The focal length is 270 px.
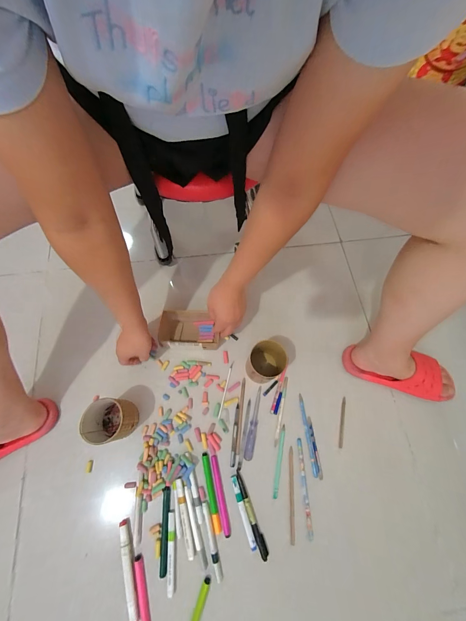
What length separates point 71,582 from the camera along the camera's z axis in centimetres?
48.8

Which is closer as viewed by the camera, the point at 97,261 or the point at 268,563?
the point at 97,261

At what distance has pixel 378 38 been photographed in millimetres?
189

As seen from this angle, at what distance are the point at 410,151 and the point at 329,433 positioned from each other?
1.747 ft

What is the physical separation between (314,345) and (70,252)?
53.0 centimetres

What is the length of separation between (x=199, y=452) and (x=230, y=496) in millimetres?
103

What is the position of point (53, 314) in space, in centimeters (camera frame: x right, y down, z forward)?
(-46.2, 1.1, 69.5)

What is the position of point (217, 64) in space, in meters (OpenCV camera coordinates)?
(-0.014, -0.214, 0.234)

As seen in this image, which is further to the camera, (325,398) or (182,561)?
(325,398)

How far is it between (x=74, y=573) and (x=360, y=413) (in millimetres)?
643

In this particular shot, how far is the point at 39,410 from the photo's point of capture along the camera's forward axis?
0.55 metres

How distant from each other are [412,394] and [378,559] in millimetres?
329

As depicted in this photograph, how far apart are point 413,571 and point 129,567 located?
1.762 ft

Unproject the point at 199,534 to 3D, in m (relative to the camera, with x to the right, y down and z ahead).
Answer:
(-0.064, 0.423, 0.508)

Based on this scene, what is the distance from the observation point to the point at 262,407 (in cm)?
60.3

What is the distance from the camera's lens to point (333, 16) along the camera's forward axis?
197 mm

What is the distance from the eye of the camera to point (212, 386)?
0.62m

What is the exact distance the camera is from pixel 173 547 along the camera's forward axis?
50.1cm

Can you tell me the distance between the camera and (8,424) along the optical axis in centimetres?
49.5

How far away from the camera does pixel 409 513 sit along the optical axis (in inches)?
21.93

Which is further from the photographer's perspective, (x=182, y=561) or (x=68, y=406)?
(x=68, y=406)
